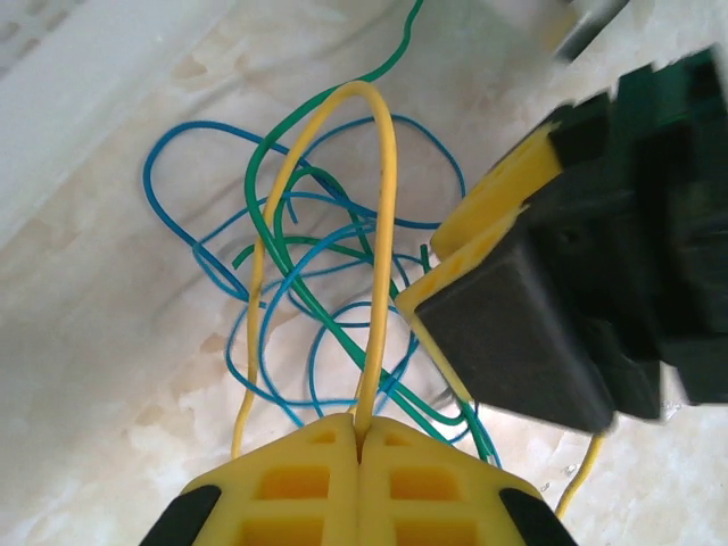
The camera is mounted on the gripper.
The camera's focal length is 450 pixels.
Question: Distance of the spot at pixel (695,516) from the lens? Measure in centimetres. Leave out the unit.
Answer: 22.7

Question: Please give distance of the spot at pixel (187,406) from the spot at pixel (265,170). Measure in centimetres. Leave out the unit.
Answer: 10.3

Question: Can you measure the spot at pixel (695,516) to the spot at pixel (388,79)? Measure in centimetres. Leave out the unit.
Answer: 26.8

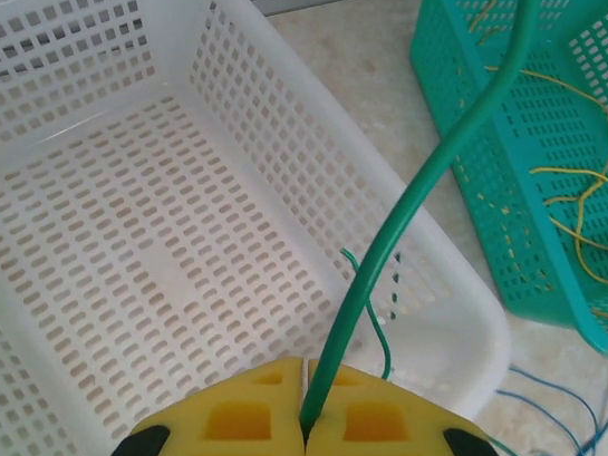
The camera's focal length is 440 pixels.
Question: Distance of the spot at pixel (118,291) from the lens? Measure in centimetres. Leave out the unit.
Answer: 30.1

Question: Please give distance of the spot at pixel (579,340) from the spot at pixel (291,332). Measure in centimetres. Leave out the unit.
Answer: 25.7

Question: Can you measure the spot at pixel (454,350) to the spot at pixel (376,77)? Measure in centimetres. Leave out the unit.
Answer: 27.3

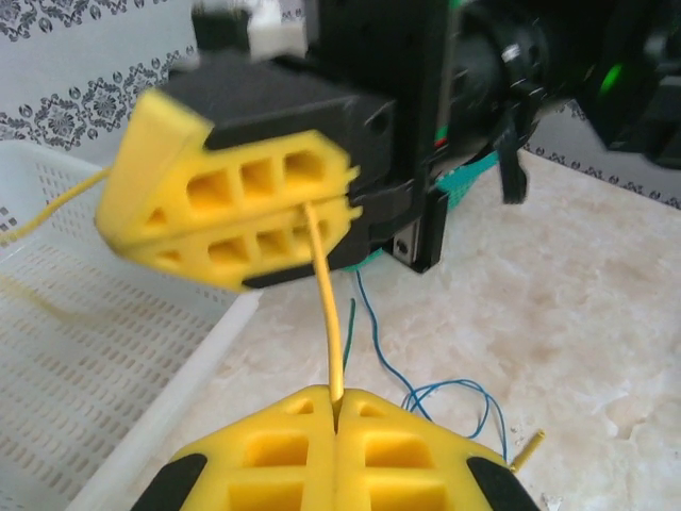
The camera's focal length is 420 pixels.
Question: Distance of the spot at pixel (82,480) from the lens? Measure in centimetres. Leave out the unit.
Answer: 30.3

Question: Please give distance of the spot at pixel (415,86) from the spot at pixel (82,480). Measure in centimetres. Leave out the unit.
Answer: 35.2

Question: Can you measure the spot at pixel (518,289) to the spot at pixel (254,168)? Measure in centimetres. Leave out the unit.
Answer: 41.5

